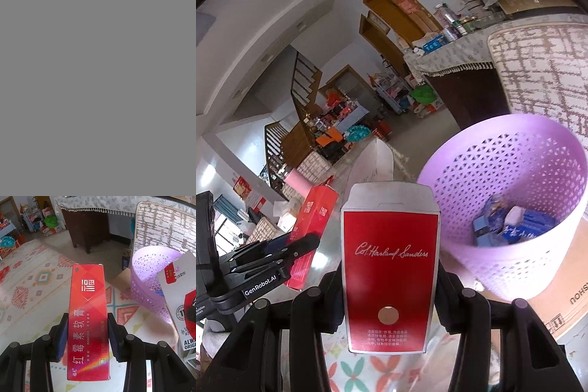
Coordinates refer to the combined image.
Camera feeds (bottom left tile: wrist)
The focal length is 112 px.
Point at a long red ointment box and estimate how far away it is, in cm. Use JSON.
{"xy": [88, 322], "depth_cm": 10.4}
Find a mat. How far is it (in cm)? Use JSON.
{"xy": [25, 289], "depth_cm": 29.9}
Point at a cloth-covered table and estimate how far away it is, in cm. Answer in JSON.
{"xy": [98, 202], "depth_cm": 84.5}
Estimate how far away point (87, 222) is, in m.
1.353
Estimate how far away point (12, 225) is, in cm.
203.6
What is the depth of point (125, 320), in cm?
18.9
